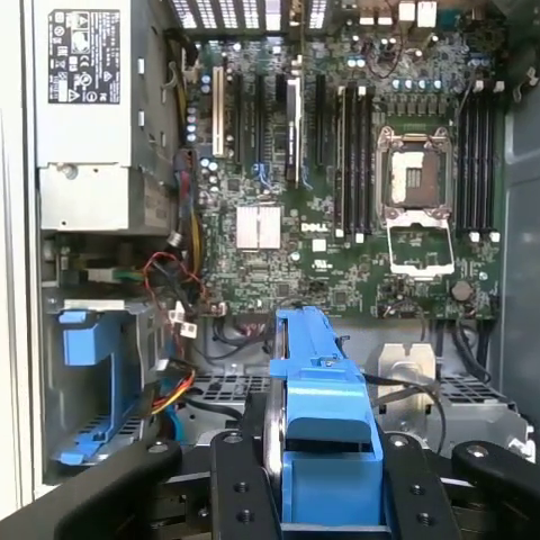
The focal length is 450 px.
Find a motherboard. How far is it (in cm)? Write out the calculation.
Location: (351, 169)
Endpoints: (199, 167), (501, 167)
Size in the image = 501 - 199 = 302 px
Actual size ≈ 30.9 cm
Depth = focal length * actual size / size in the image = 450 * 30.9 / 302 = 46.0 cm
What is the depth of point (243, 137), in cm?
45.3
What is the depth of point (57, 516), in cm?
7.9
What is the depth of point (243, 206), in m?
0.456
